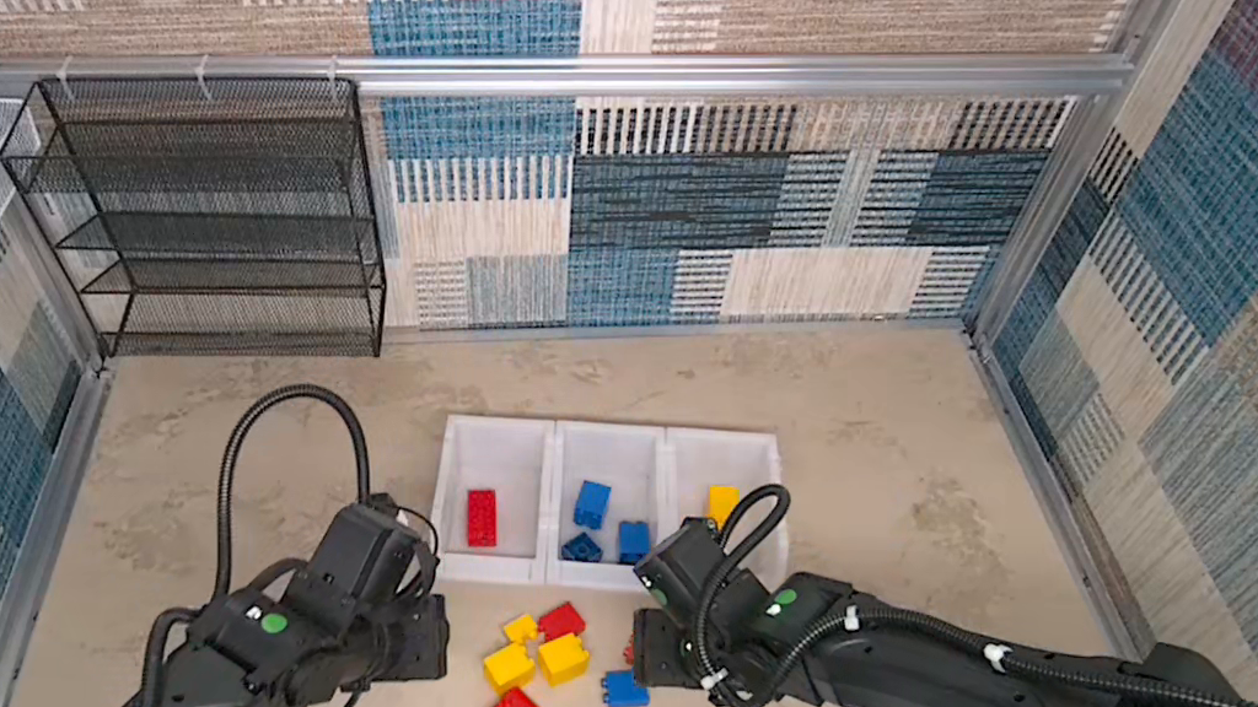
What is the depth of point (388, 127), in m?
1.033
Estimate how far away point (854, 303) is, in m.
1.244
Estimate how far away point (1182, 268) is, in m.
0.905
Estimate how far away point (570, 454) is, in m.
1.043
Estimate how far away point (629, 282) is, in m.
1.215
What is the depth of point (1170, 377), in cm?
92.9
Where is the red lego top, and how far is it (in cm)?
(564, 621), 95.7 cm
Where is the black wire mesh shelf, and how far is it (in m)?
(179, 217), 1.113 m
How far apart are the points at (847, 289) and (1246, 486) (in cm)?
50.8
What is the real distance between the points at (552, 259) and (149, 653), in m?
0.793
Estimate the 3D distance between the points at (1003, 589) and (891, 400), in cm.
26.2
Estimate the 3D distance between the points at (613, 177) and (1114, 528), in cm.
68.0
